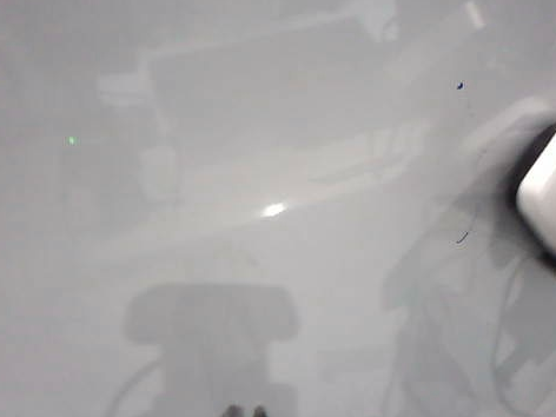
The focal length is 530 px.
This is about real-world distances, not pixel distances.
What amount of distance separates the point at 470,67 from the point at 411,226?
0.076m

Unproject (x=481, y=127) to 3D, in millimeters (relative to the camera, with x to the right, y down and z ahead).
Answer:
(93, -37, 242)

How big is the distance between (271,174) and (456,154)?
0.088m

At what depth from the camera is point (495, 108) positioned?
0.241 meters

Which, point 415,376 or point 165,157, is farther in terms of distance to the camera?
point 415,376

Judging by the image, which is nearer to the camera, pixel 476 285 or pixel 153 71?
pixel 153 71

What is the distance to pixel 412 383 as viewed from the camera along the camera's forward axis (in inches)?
11.54

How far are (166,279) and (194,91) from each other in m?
0.081

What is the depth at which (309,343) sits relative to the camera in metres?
0.262

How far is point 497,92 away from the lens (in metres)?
0.238

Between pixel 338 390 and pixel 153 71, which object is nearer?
pixel 153 71

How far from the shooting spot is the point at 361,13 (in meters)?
0.208

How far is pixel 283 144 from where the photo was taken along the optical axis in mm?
220

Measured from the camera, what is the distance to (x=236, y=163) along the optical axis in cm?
21.7

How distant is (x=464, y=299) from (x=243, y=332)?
120 millimetres

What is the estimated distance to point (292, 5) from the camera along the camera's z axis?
20.0 centimetres

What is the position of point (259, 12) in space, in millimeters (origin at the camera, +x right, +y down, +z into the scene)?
(-7, -72, 198)

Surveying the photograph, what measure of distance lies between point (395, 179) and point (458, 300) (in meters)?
0.085

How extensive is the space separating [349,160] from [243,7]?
0.076 m

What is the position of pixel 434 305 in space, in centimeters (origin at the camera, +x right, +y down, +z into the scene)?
(8.2, 5.1, 27.6)

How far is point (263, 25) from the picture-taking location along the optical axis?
20.0 centimetres
